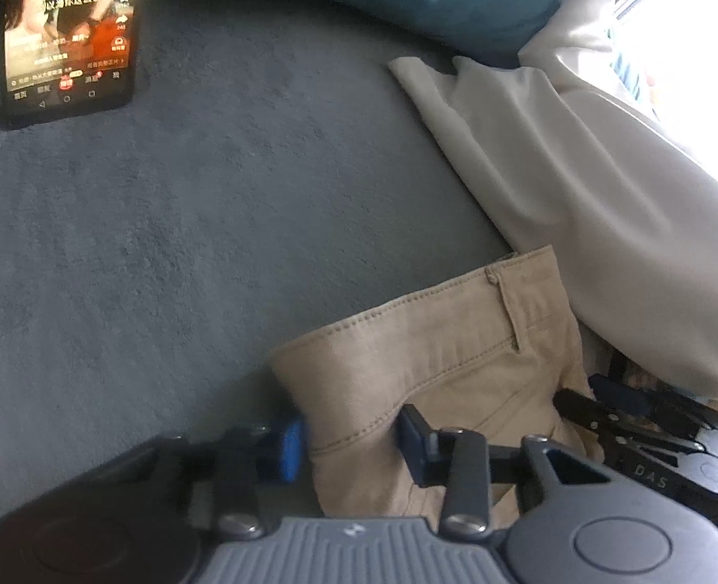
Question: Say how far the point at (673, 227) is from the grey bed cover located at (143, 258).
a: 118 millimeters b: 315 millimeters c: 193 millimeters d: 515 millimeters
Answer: b

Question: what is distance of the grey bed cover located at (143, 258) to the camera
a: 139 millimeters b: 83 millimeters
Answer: a

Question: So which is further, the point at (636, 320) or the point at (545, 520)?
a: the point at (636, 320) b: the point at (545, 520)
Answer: a

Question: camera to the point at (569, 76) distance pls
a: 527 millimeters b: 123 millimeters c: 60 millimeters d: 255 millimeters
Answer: d

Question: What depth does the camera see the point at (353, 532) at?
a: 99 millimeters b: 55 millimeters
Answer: b

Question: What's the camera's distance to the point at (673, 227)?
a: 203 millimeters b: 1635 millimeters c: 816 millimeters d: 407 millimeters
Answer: a

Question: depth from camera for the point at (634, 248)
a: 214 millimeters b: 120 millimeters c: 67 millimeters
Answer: a

